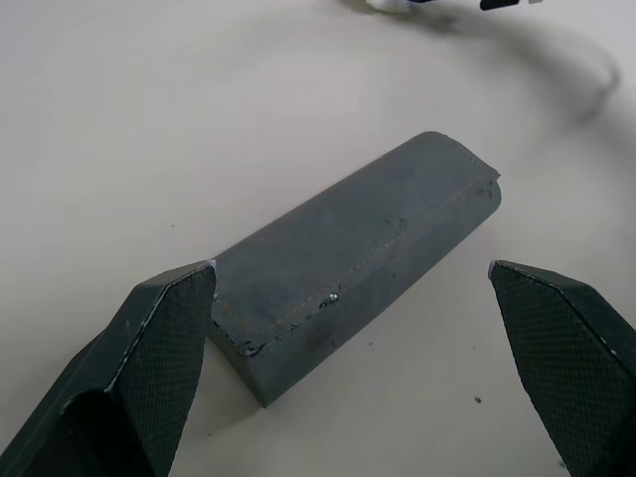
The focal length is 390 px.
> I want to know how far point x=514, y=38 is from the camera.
About 11.7 in.
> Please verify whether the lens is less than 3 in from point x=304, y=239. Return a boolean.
False
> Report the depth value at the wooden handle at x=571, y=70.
I can't spot any wooden handle.
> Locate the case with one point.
x=358, y=253
